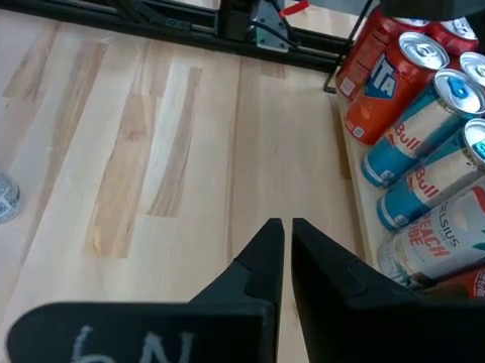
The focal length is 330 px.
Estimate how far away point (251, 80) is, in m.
0.487
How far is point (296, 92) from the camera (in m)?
0.497
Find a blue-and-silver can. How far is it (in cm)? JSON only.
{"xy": [481, 147], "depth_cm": 24.7}
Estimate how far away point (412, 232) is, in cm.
28.1
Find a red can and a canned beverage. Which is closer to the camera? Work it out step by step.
Red can: at (414, 56), depth ~ 31.1 cm
Canned beverage: at (452, 101), depth ~ 27.2 cm
Comparison: 27.2 < 31.1
Closer: canned beverage
